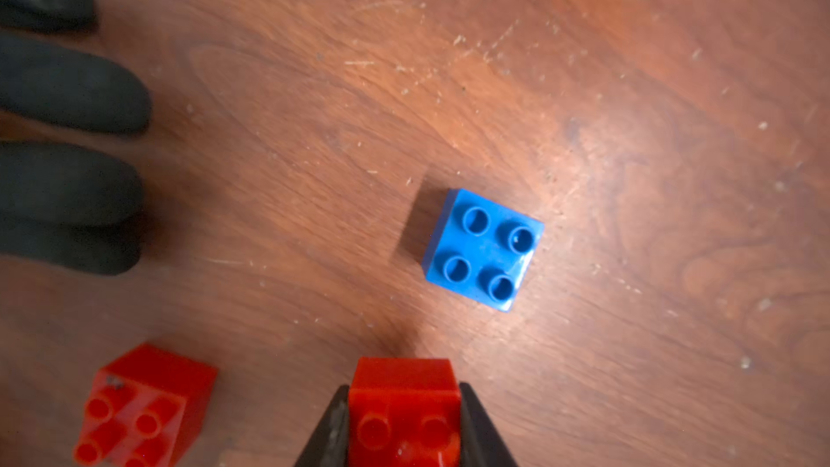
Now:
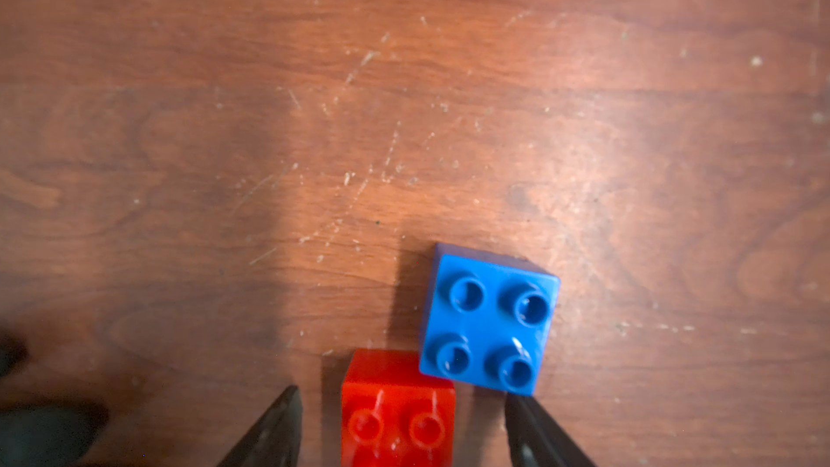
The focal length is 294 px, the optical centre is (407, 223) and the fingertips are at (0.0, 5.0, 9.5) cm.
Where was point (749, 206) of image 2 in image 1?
[713, 224]
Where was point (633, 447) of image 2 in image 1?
[561, 362]
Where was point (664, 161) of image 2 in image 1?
[678, 161]
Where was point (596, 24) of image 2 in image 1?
[681, 35]
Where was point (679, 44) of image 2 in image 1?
[725, 84]
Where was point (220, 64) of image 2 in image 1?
out of view
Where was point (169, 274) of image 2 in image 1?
[272, 32]
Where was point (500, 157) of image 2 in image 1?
[575, 92]
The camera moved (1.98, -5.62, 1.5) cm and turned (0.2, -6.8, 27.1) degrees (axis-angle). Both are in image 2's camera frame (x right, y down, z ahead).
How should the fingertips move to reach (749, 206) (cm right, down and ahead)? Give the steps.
Same point in image 1: (713, 224)
Lens distortion: small
With the camera's turn undone = (713, 224) rotated by (-0.2, 6.8, -27.1) degrees = (755, 57)
Shift in y = 57 − 206 = -149 px
Pixels from centre = 57 − 223 = -166 px
Depth = (focal length × move down − pixels from centre × move ahead) / shift = (294 × (-5.62) − (-166) × 1.5) / (-149) = (-1652.28 − (-249)) / (-149) = -1403.28 / (-149) = 9.4 cm
Right of the camera = (x − centre x) × depth / focal length = (749 − 407) × 9.4 / 294 = 10.9 cm
Down from the camera = (y − centre y) × depth / focal length = (206 − 223) × 9.4 / 294 = -0.5 cm
Offset = (right, down, depth) − fingertips = (10.9, -0.5, 9.4) − (0.0, 5.0, 9.5) = (10.9, -5.5, -0.1) cm
Between the fingers? no
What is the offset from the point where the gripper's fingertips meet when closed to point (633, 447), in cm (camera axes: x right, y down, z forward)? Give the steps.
Same point in image 1: (561, 362)
Lens distortion: small
With the camera's turn undone = (561, 362) rotated by (-0.2, 6.8, -27.1) degrees = (660, 274)
Shift in y = 274 − 447 = -173 px
Pixels from centre = 274 − 223 = 51 px
Depth = (focal length × move down − pixels from centre × move ahead) / shift = (294 × (-5.62) − 51 × 1.5) / (-173) = (-1652.28 − 76.5) / (-173) = -1728.78 / (-173) = 10.0 cm
Right of the camera ≈ 7.8 cm
Down from the camera ≈ 7.1 cm
Offset = (right, down, depth) − fingertips = (7.8, 7.1, 10.0) − (0.0, 5.0, 9.5) = (7.8, 2.1, 0.5) cm
Between the fingers? no
